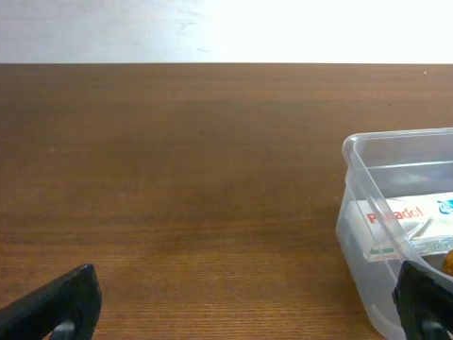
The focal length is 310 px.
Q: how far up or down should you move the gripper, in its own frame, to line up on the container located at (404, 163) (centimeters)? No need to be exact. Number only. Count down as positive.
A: 4
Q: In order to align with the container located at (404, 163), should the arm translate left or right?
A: right
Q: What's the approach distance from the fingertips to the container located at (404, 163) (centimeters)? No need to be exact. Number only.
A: 17
